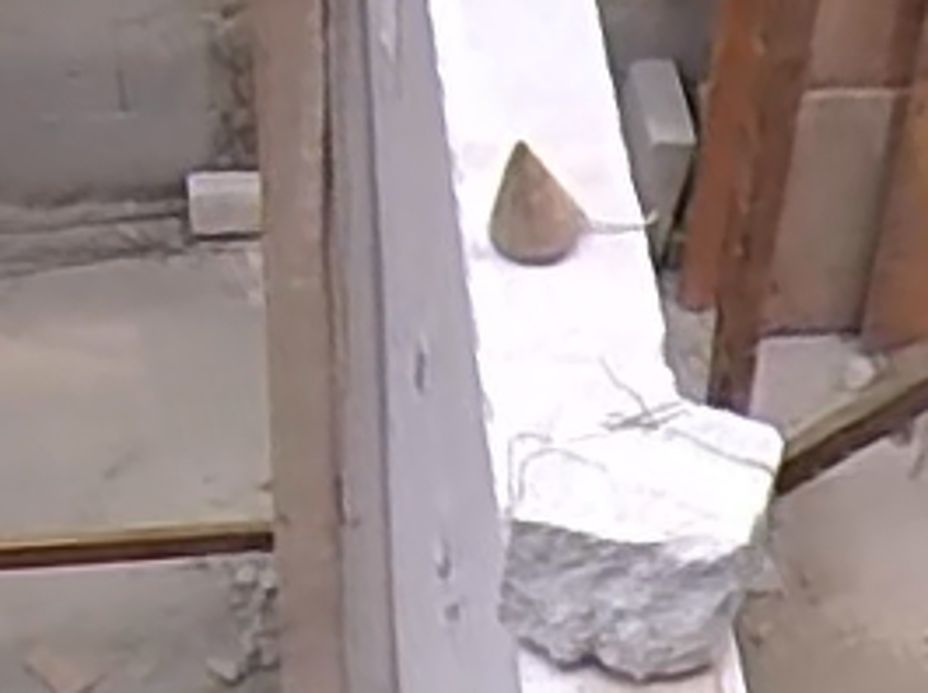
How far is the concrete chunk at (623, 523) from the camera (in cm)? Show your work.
Edges: (505, 525), (766, 525)
True size ≈ 8.6 cm
Size in pixels = 766 - 505 = 261 px
Focal length ≈ 1970 px
Depth = focal length · true size / size in pixels = 1970 · 8.6 / 261 = 64.9 cm
